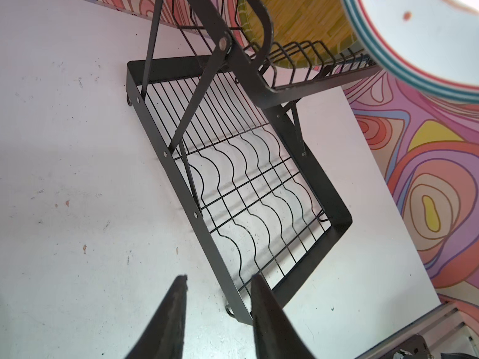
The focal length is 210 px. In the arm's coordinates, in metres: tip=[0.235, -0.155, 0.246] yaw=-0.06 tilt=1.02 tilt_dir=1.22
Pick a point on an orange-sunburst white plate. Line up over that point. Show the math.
Orange-sunburst white plate: at (437, 33)
Going straight down, the gripper lands at: (144, 289)
Offset right in the image ≈ 0.069 m
Offset up in the image ≈ 0.093 m
Image right, in the arm's axes = (cos(yaw), sin(yaw)) = (cos(-0.06), sin(-0.06)) = (0.998, -0.060)
Image up, in the arm's axes = (-sin(yaw), cos(yaw)) = (0.060, 0.998)
Move = offset right × image right + offset up × image up = 0.069 × (0.998, -0.060) + 0.093 × (0.060, 0.998) = (0.074, 0.089) m
Target = tip + move = (0.235, -0.155) + (0.074, 0.089) = (0.309, -0.066) m
Distance to move = √(0.074² + 0.089²) = 0.116 m
Lined up before the move (within 0.02 m)? 0.116 ≥ 0.02, so no
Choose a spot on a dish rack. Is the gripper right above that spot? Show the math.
Dish rack: at (270, 217)
Going straight down, the gripper lands at: (144, 289)
Offset right in the image ≈ 0.214 m
Offset up in the image ≈ 0.113 m
Image right, in the arm's axes = (cos(yaw), sin(yaw)) = (cos(-0.06), sin(-0.06)) = (0.998, -0.060)
Image up, in the arm's axes = (-sin(yaw), cos(yaw)) = (0.060, 0.998)
Move = offset right × image right + offset up × image up = 0.214 × (0.998, -0.060) + 0.113 × (0.060, 0.998) = (0.220, 0.100) m
Target = tip + move = (0.235, -0.155) + (0.220, 0.100) = (0.455, -0.055) m
Distance to move = √(0.220² + 0.100²) = 0.242 m
Lined up (within 0.02 m)? 0.242 ≥ 0.02, so no
